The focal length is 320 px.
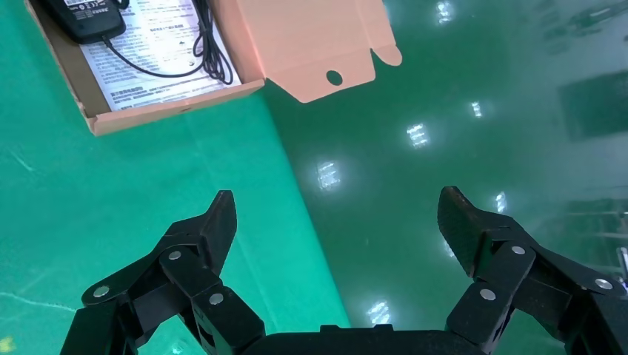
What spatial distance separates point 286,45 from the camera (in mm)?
391

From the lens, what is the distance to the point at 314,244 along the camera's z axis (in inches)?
17.35

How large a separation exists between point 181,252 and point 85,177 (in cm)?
27.4

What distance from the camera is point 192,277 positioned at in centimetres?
9.0

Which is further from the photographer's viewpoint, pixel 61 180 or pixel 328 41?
pixel 328 41

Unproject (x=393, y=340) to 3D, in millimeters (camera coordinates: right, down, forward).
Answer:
(16, 34, 68)

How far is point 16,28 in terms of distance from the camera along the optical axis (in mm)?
290

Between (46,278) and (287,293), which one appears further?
(287,293)

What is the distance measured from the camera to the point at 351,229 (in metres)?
0.462

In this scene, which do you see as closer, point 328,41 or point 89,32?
point 89,32

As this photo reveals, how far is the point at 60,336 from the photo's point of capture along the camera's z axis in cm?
28.3

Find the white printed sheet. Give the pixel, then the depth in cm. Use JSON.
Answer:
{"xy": [158, 44], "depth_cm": 35.6}

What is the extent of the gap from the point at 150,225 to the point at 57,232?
0.077 meters

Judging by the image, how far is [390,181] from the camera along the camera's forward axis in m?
0.497

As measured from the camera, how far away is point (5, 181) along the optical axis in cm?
27.4

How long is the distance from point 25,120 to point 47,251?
0.119 meters

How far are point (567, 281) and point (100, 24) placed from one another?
16.11 inches

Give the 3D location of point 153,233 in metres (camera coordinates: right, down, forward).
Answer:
(-0.169, 0.054, 0.335)
